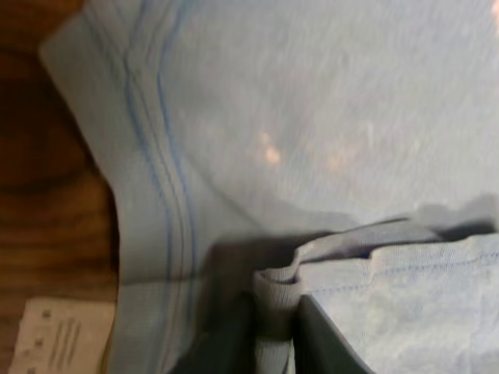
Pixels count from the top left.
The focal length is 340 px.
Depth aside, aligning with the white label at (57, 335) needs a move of 6.3 cm to the left and 0.9 cm down.
